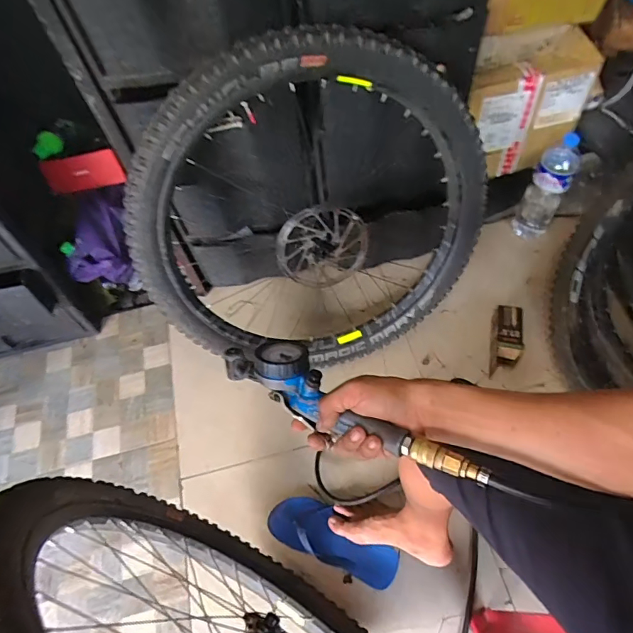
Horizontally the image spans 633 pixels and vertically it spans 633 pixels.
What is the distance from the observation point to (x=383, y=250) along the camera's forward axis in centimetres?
115.0

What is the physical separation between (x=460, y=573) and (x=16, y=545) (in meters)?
0.761

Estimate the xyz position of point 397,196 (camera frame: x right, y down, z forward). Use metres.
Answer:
(0.195, -0.288, 1.064)

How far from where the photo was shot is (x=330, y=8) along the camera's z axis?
0.751 metres

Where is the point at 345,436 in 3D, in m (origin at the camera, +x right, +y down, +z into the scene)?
(0.030, 0.125, 0.460)

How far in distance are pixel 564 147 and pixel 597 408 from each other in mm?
907

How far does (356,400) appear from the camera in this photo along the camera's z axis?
444mm

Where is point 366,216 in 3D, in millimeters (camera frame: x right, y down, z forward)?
(124, -247, 1102)

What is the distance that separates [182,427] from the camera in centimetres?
104.4

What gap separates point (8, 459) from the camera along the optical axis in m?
1.039

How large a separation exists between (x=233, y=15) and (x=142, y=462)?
0.908 meters

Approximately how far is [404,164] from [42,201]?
2.949ft

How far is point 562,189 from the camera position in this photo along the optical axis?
1.067 meters

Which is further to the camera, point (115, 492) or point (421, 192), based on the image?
point (421, 192)

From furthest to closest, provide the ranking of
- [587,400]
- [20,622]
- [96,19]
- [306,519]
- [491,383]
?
[491,383], [306,519], [96,19], [587,400], [20,622]

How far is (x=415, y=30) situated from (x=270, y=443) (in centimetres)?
91.0

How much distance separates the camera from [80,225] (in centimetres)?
106.3

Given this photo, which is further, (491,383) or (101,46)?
(491,383)

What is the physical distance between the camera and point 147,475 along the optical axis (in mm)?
1001

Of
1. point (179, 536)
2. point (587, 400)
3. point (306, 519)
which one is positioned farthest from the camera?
point (306, 519)

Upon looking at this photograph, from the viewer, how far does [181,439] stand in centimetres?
103.3

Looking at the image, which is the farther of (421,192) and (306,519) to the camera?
(421,192)

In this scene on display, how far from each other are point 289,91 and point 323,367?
0.599 metres
